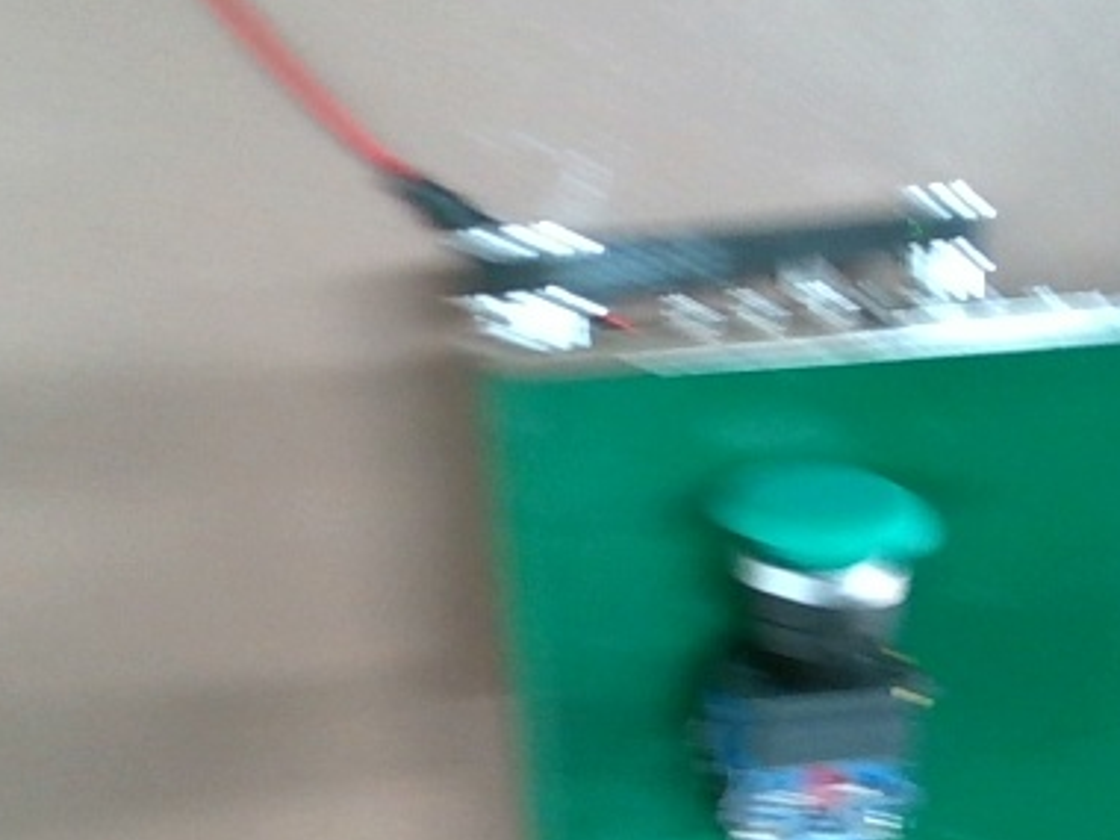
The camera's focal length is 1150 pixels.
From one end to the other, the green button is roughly 4.7 centimetres.
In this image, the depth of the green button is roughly 23.1 centimetres.
